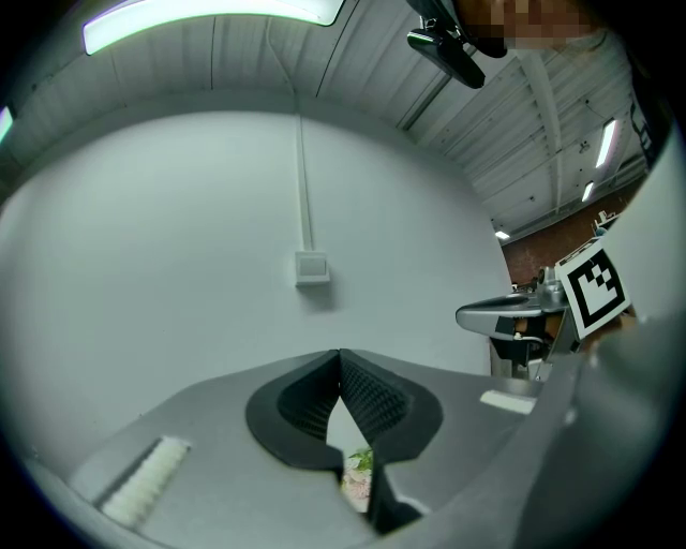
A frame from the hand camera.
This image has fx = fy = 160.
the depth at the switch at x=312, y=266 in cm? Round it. 40 centimeters
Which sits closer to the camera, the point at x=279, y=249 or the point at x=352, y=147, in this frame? The point at x=279, y=249
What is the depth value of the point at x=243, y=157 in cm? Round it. 45 centimeters
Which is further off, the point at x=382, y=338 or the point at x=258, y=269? The point at x=382, y=338
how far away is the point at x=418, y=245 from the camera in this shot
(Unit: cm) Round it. 67 centimeters
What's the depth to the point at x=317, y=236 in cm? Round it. 48 centimeters
